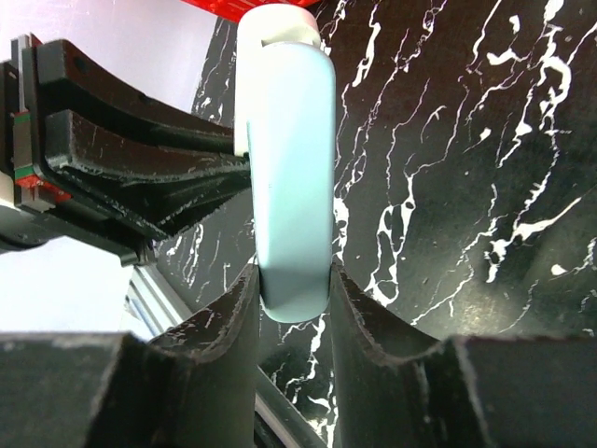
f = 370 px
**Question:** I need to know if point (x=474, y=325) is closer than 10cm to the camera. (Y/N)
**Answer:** N

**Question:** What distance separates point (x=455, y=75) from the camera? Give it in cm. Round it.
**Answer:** It's about 24cm away.

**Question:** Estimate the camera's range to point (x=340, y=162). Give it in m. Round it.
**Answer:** It's 0.31m away.

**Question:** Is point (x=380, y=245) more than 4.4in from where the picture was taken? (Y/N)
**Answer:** Y

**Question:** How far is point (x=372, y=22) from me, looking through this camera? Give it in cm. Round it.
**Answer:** Somewhere near 30cm.

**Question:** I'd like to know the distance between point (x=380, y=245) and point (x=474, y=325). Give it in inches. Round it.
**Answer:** Approximately 3in.

